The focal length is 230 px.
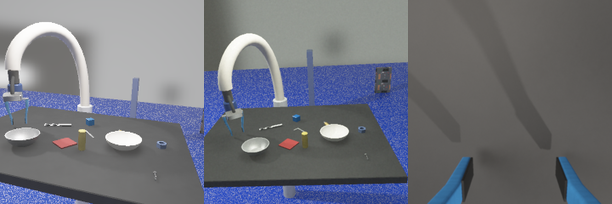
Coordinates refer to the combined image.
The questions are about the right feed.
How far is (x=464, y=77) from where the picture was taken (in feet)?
0.445

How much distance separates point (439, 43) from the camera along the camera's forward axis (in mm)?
132

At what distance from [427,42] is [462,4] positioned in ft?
0.096

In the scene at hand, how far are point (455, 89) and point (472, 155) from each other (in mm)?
44

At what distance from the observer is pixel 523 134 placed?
0.463 ft

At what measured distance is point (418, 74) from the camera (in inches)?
5.42

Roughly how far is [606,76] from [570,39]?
3.0 cm

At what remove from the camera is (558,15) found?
0.123 meters

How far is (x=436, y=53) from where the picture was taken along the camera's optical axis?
5.25 inches

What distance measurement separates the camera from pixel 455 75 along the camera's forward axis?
0.445 ft

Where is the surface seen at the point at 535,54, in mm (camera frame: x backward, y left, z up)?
(-129, -14, 27)

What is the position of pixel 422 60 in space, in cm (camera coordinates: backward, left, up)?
(-13.5, 5.2, 2.4)

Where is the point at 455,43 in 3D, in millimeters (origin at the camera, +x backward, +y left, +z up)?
(-131, 31, 33)

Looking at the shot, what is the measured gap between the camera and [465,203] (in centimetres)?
15.7

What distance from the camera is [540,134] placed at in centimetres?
14.0
